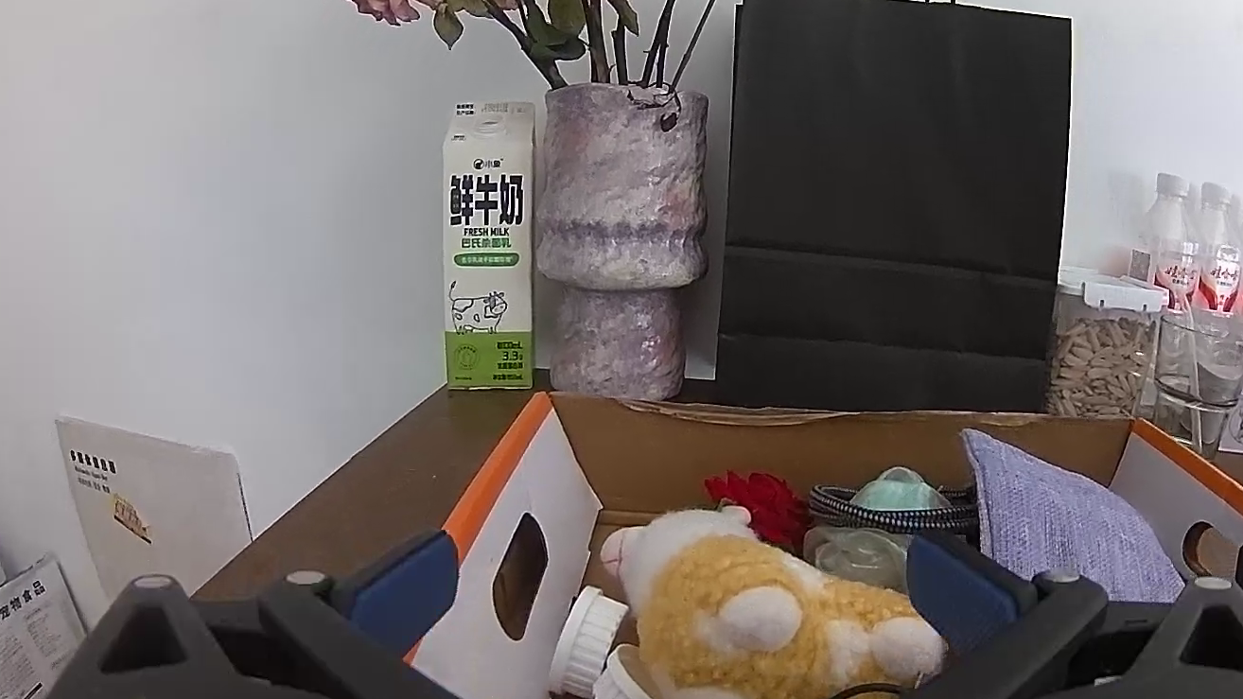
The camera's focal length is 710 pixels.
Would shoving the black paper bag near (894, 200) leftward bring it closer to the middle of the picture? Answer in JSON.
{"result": "yes"}
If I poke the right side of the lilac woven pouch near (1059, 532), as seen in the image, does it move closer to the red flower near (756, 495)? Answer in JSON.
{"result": "yes"}
